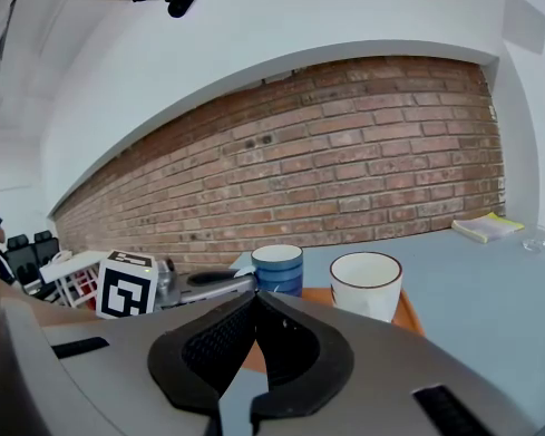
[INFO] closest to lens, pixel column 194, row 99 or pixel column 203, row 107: pixel column 194, row 99
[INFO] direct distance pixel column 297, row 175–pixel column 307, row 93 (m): 0.311
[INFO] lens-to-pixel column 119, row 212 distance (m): 0.918
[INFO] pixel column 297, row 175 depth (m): 0.605
